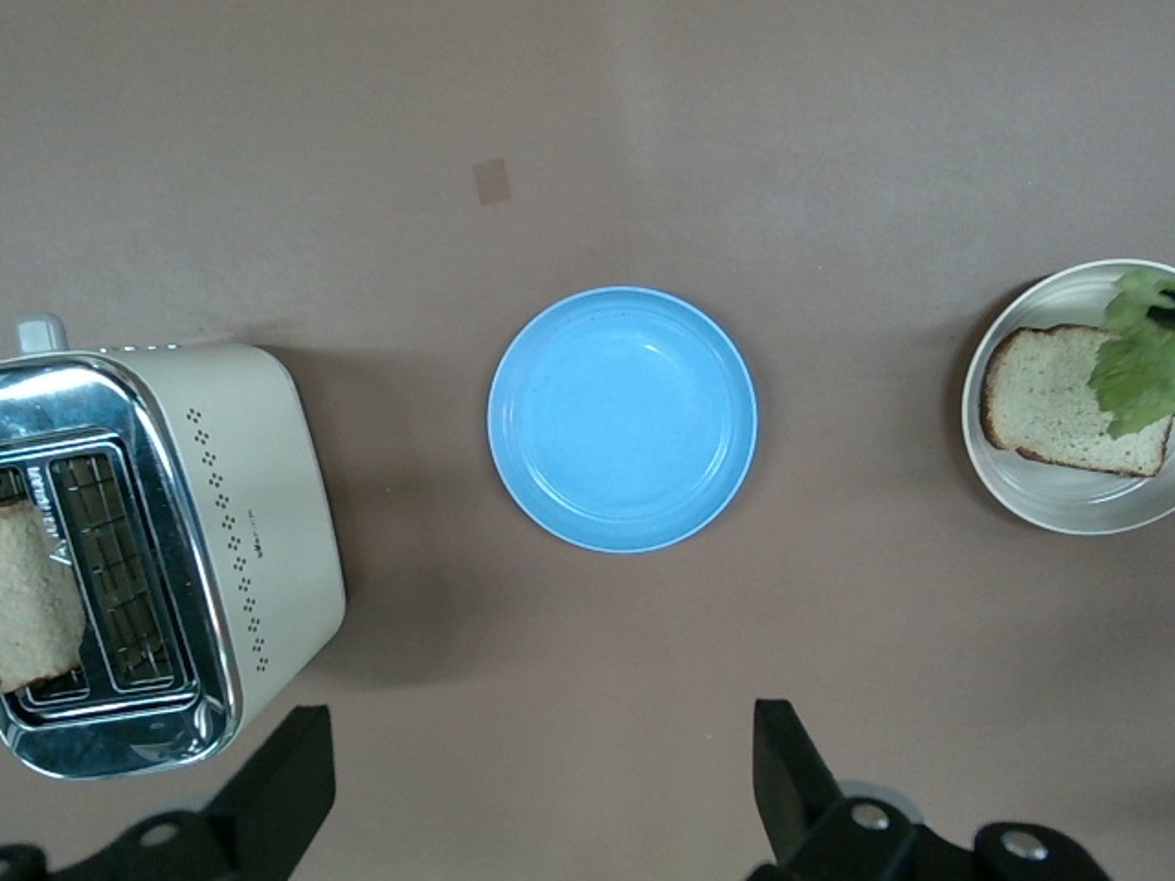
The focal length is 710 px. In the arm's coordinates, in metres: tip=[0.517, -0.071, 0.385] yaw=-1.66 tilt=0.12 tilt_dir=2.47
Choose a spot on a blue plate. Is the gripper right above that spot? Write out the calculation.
Blue plate: at (621, 421)
Going straight down, the gripper lands at: (613, 433)
Error right in the image ~ 0.006 m
Error up in the image ~ 0.010 m
Image right, in the arm's axes = (cos(yaw), sin(yaw)) = (cos(-1.66), sin(-1.66)) = (-0.089, -0.996)
Image up, in the arm's axes = (-sin(yaw), cos(yaw)) = (0.996, -0.089)
Move = error right * image right + error up * image up = 0.006 * (-0.089, -0.996) + 0.010 * (0.996, -0.089) = (0.009, -0.007) m
Goal = tip + move = (0.517, -0.071) + (0.009, -0.007) = (0.526, -0.078) m
Length of the move = sqrt(0.009**2 + (-0.007)**2) = 0.011 m
Lined up (within 0.02 m)? 0.011 < 0.02, so yes
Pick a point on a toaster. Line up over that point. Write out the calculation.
Toaster: at (166, 463)
Going straight down, the gripper lands at: (613, 433)
Error right in the image ~ -0.238 m
Error up in the image ~ 0.016 m (measured parallel to the ground, though from here the point appears below the landing spot)
Image right, in the arm's axes = (cos(yaw), sin(yaw)) = (cos(-1.66), sin(-1.66)) = (-0.089, -0.996)
Image up, in the arm's axes = (-sin(yaw), cos(yaw)) = (0.996, -0.089)
Move = error right * image right + error up * image up = -0.238 * (-0.089, -0.996) + 0.016 * (0.996, -0.089) = (0.037, 0.236) m
Goal = tip + move = (0.517, -0.071) + (0.037, 0.236) = (0.554, 0.165) m
Length of the move = sqrt(0.037**2 + 0.236**2) = 0.239 m
Lined up before moving (within 0.02 m)? 0.239 >= 0.02, so no
